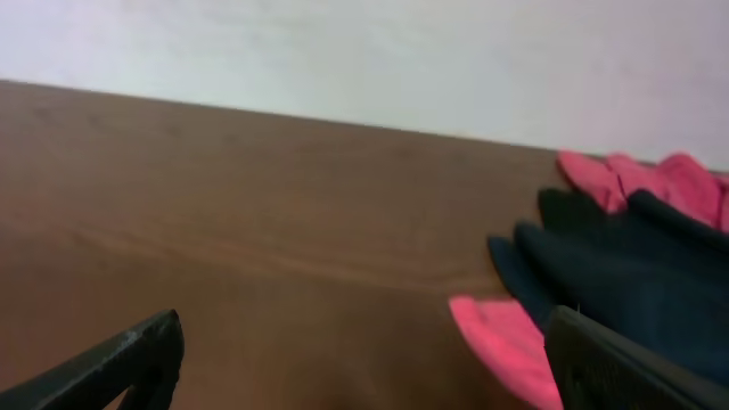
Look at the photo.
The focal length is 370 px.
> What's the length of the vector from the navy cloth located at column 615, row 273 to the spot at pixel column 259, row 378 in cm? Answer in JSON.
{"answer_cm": 27.3}
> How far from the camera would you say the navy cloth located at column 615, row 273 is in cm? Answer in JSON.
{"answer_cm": 28.1}
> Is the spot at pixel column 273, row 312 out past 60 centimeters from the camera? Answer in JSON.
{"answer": false}
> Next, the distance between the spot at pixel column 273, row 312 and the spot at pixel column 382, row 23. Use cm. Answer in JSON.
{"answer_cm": 41.8}
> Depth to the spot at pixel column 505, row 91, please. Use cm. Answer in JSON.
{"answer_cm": 54.9}
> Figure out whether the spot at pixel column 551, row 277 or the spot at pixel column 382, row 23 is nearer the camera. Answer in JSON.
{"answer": "spot at pixel column 551, row 277"}
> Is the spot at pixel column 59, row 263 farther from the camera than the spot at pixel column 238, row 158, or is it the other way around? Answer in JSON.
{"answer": "spot at pixel column 238, row 158"}
